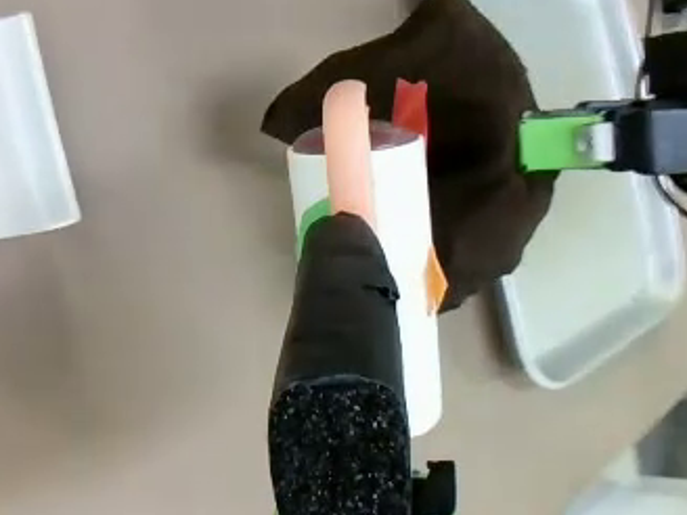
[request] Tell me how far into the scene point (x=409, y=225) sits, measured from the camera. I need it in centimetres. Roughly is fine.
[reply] 21 centimetres or so.
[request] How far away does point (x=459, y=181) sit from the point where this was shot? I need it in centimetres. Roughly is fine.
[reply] It's 33 centimetres away.
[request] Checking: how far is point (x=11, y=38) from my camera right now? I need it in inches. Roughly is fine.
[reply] Roughly 13 inches from the viewpoint.
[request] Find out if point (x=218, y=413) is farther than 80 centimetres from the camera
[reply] no
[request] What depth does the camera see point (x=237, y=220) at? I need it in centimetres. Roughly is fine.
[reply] Somewhere near 42 centimetres.
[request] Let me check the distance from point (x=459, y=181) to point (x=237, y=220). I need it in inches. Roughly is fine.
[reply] They're about 6 inches apart.
